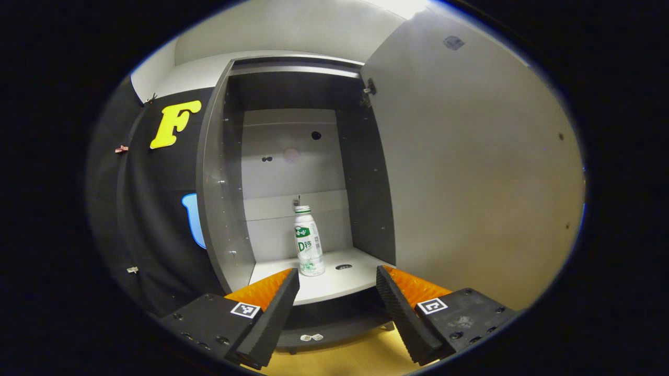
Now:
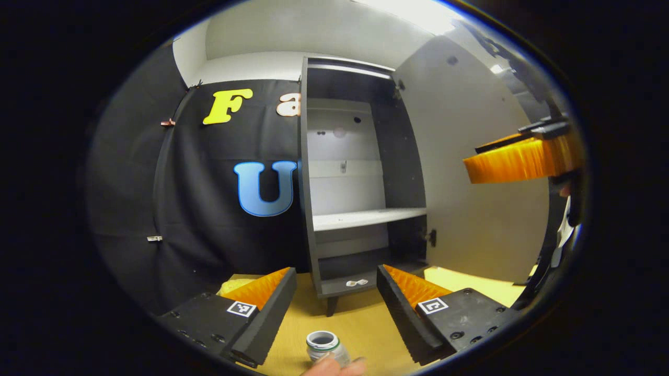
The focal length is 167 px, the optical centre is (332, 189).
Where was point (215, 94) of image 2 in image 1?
[164, 110]
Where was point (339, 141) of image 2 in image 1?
[291, 167]
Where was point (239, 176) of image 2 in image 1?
[188, 210]
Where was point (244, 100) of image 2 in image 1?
[191, 115]
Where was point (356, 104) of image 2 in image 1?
[317, 114]
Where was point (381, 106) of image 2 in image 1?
[347, 116]
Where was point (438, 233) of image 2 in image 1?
hidden
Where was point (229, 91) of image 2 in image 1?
[178, 105]
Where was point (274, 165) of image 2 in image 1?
hidden
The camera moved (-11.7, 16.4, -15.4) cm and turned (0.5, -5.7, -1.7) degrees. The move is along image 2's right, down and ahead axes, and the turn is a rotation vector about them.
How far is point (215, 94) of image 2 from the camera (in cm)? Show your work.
Same point in image 1: (164, 110)
Lens distortion: too large to triangulate
Depth by eye ≈ 73.9 cm
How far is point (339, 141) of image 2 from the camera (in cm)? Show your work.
Same point in image 1: (291, 167)
Lens distortion: too large to triangulate
Depth by eye ≈ 73.0 cm
